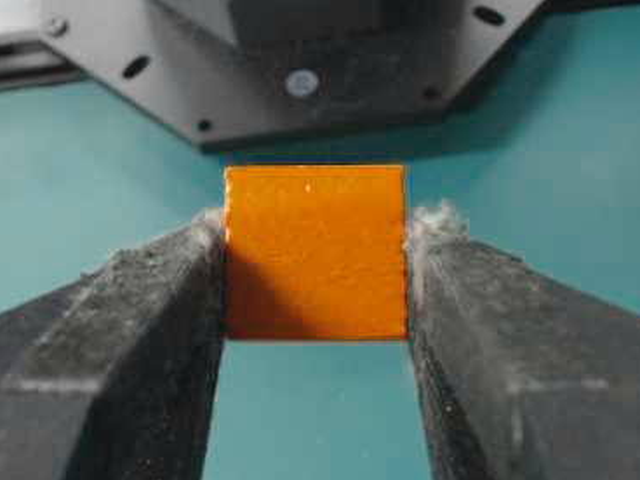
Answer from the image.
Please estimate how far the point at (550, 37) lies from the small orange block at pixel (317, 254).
Looks like 23.8 centimeters.
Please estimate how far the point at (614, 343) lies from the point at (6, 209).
Looks like 29.4 centimeters.
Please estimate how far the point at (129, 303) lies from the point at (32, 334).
Looks like 1.3 centimeters.
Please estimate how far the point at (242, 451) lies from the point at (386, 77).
Looks like 12.0 centimeters.
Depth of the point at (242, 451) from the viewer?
That's 30.8 centimeters.
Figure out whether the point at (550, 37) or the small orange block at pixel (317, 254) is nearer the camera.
The small orange block at pixel (317, 254) is closer.
